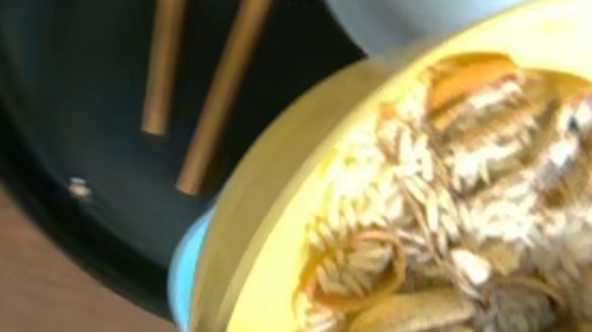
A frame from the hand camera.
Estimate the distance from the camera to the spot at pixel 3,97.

30.8 cm

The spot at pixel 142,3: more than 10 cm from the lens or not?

yes

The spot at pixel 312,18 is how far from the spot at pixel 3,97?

14.7 cm

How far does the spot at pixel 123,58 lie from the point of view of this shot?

30.8 cm

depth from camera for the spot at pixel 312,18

31.0 cm

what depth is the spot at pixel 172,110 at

31.6 cm

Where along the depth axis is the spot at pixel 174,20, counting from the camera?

30.5 cm

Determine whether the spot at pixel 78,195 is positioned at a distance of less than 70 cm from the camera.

yes

